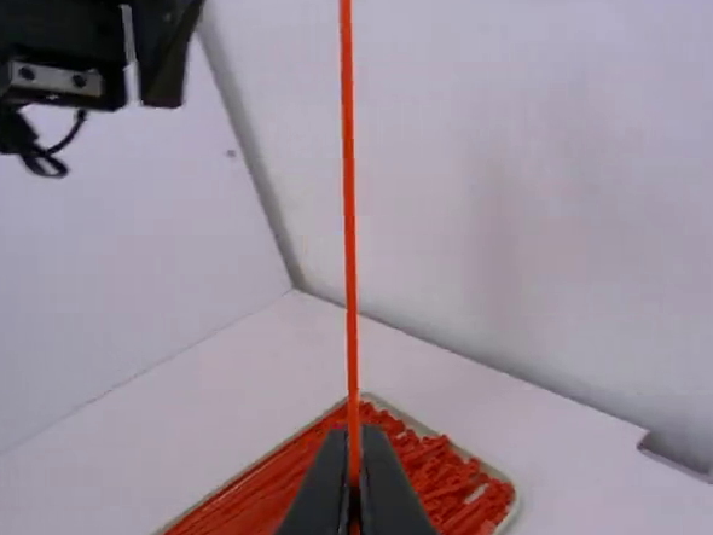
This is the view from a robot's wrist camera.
The point at [65, 321] is less than 300 millimetres from camera, true? Reply YES or NO.
NO
Determine whether the point at [587, 348] or the point at [290, 434] is closer to the camera.
The point at [587, 348]
is the camera less than 440 millimetres away from the point at [11, 523]
Reply YES or NO.
NO
Which has the lower depth value, the point at [429, 263] or the point at [648, 71]?
The point at [648, 71]
What distance is the point at [4, 288] from the camera at?
Approximately 714 millimetres
Let me check the distance from the point at [65, 321] to the point at [11, 523].
Approximately 302 millimetres
